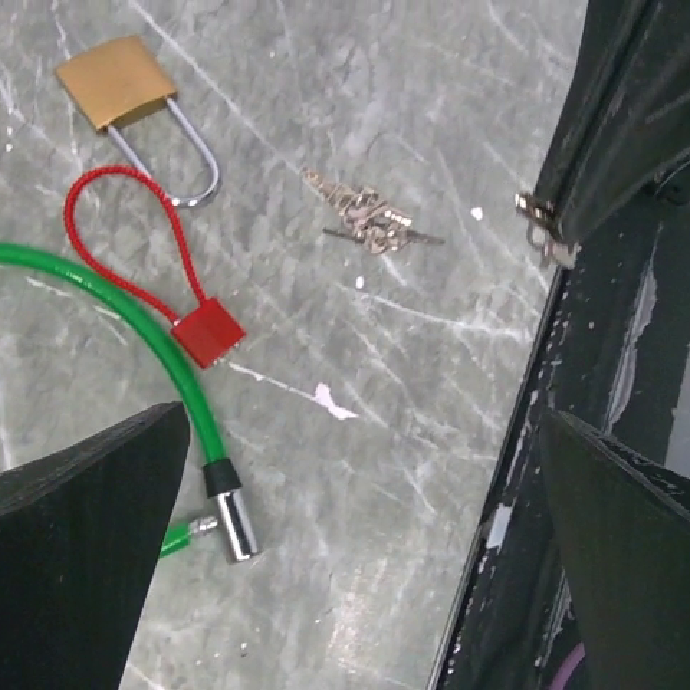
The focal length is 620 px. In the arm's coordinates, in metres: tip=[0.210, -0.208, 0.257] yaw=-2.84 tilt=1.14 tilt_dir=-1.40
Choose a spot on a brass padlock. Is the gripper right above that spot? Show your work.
Brass padlock: at (117, 82)
Spot straight below the gripper: (269, 466)
Offset right in the picture ~ -0.108 m
Offset up in the picture ~ 0.228 m
Picture right, in the arm's axes = (cos(yaw), sin(yaw)) = (cos(-2.84), sin(-2.84)) = (-0.955, -0.297)
Picture up, in the arm's axes = (-sin(yaw), cos(yaw)) = (0.297, -0.955)
Move = offset right * picture right + offset up * picture up = -0.108 * (-0.955, -0.297) + 0.228 * (0.297, -0.955) = (0.171, -0.186) m
Target = tip + move = (0.210, -0.208) + (0.171, -0.186) = (0.381, -0.394) m
Distance to move = sqrt(0.171**2 + (-0.186)**2) = 0.253 m
Lined up (within 0.02 m)? 0.253 >= 0.02, so no
